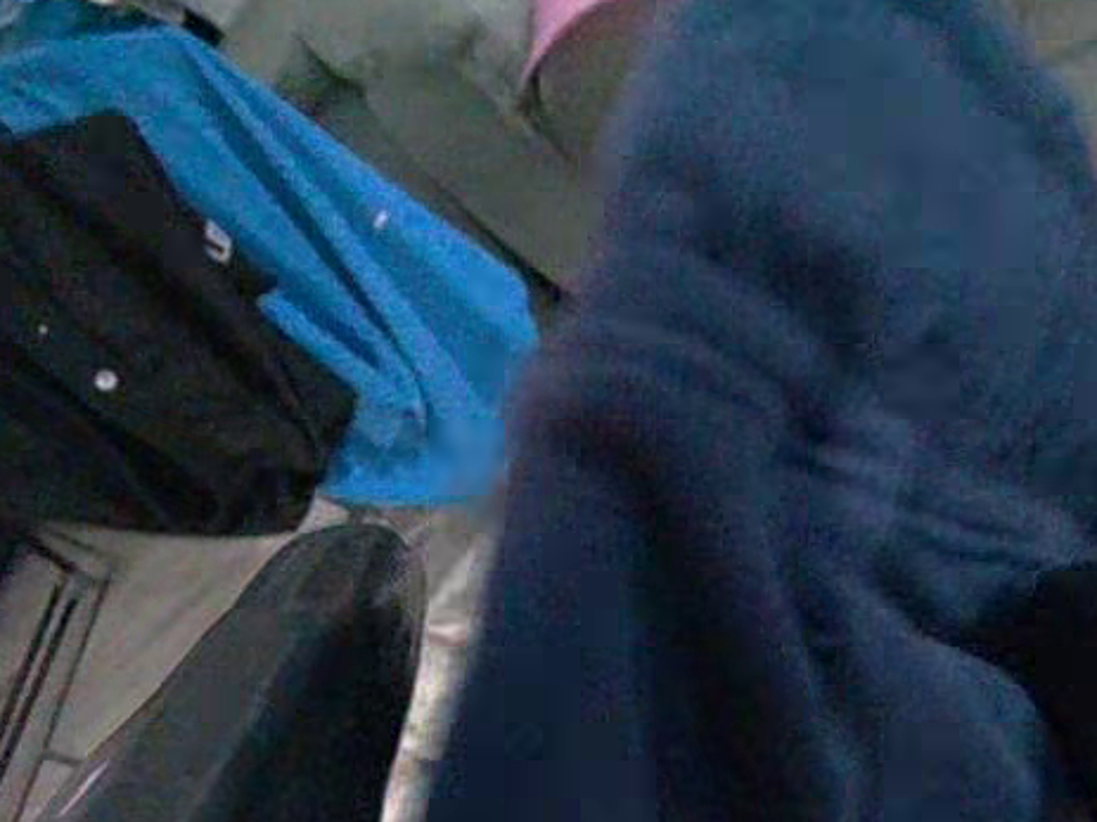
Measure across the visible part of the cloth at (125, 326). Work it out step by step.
Actual size ≈ 32.4 cm
Opposite edges: (125, 121), (125, 524)
Apparent size = 524 - 121 = 403 px
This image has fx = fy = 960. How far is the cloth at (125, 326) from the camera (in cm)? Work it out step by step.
Depth = focal length * actual size / apparent size = 960 * 32.4 / 403 = 77.2 cm
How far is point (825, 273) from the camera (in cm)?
7.9
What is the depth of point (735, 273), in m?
0.076
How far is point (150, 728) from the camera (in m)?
0.064
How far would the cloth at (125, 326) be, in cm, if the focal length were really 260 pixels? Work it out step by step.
Depth = focal length * actual size / apparent size = 260 * 32.4 / 403 = 20.9 cm
